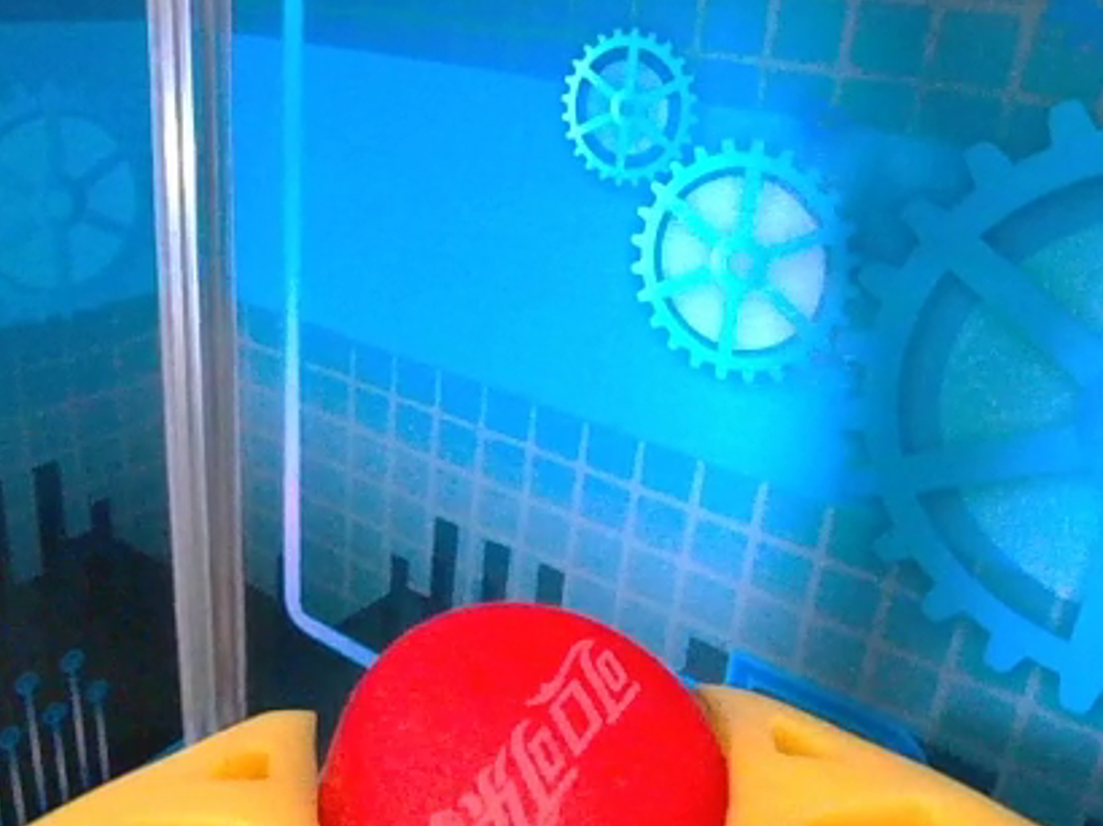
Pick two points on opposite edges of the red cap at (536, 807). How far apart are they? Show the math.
Real span ≈ 2.9 cm
Edge pixels: (321, 807), (725, 807)
Span in the image = 725 - 321 = 404 px
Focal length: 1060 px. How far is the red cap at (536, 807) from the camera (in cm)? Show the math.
Distance from the camera = focal length × real span / span in the image = 1060 × 2.9 / 404 = 7.6 cm
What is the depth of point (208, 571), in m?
0.853
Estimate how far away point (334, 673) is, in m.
0.834
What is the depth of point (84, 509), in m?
0.775
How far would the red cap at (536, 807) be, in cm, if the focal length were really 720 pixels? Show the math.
Distance from the camera = focal length × real span / span in the image = 720 × 2.9 / 404 = 5.2 cm
